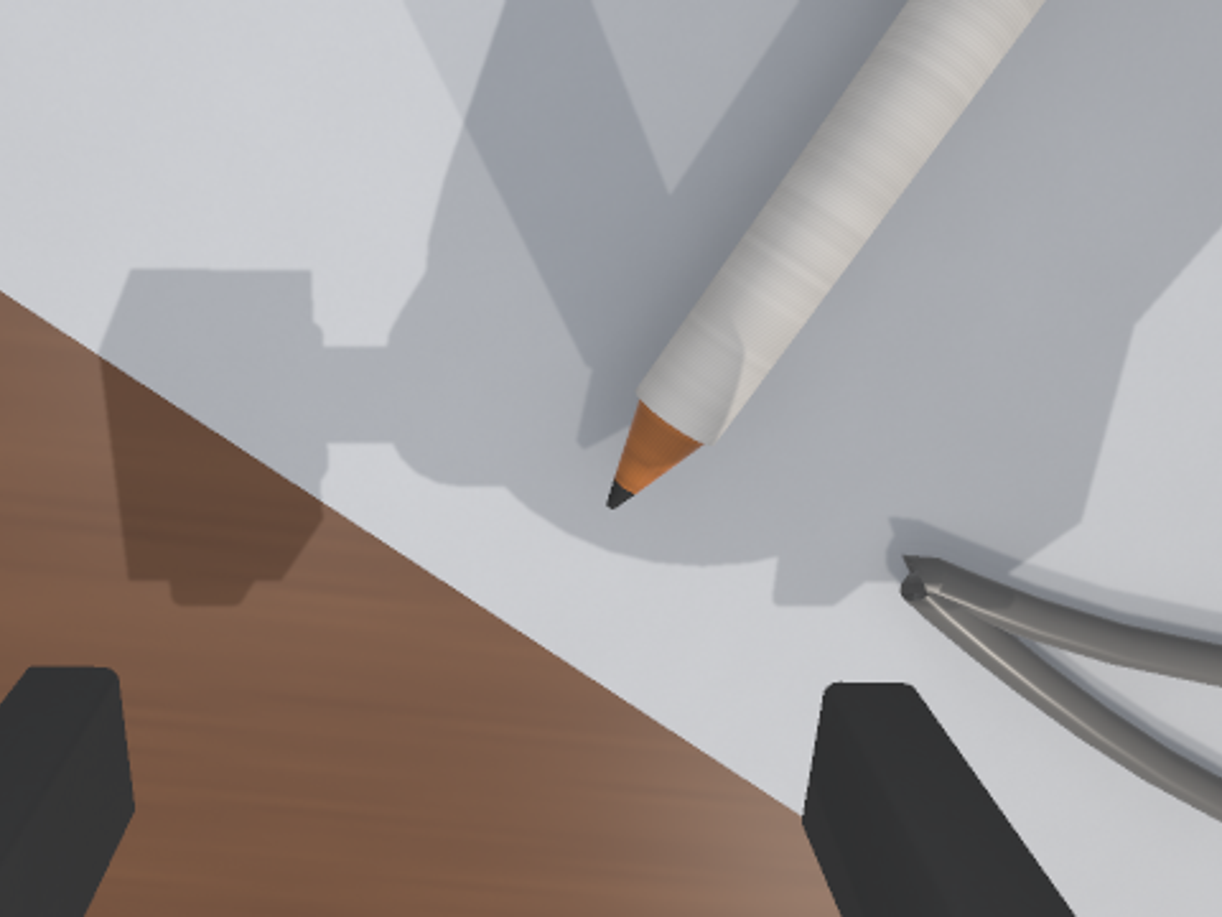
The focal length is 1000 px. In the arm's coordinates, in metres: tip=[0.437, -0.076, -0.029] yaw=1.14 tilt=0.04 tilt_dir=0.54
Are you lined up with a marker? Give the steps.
Marker: pixel (815, 225)
Going straight down, the gripper lands at: (465, 581)
Gap right in the image ≈ 0.039 m
Gap up in the image ≈ 0.052 m
Image right, in the arm's axes = (cos(yaw), sin(yaw)) = (cos(1.14), sin(1.14)) = (0.418, 0.909)
Image up, in the arm's axes = (-sin(yaw), cos(yaw)) = (-0.909, 0.418)
Move = gap right × image right + gap up × image up = 0.039 × (0.418, 0.909) + 0.052 × (-0.909, 0.418) = (-0.031, 0.057) m
New position = tip + move = (0.437, -0.076) + (-0.031, 0.057) = (0.406, -0.019) m
Length of the move = √((-0.031)² + 0.057²) = 0.065 m
Lined up (within 0.02 m)? 0.065 ≥ 0.02, so no
